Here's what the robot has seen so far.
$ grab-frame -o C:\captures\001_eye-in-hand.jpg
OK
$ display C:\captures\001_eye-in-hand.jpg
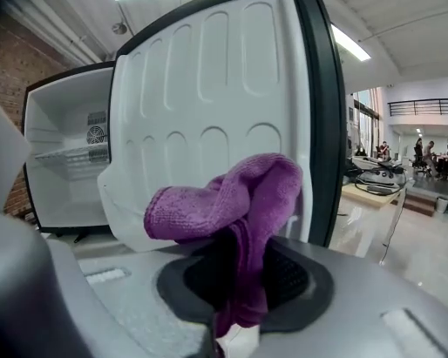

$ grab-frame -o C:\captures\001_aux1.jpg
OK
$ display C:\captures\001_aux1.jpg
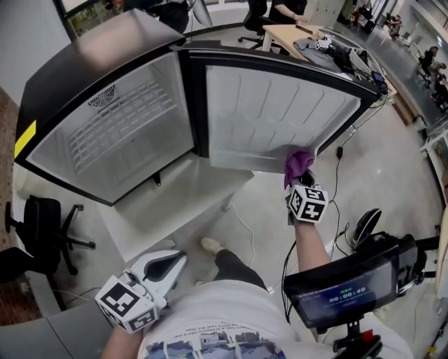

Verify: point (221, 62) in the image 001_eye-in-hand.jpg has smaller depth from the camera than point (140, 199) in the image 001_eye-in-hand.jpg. Yes
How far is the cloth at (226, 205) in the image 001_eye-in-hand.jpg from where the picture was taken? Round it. Around 7 cm
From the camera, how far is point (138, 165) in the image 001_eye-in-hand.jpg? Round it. Around 20 cm
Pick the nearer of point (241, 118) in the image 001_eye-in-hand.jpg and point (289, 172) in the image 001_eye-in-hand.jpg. Point (289, 172) in the image 001_eye-in-hand.jpg
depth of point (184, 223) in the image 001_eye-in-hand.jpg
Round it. Around 7 cm
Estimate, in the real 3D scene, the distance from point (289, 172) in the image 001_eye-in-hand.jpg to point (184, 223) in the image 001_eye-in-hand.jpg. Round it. Around 7 cm
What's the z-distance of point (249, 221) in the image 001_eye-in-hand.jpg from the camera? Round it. Around 8 cm
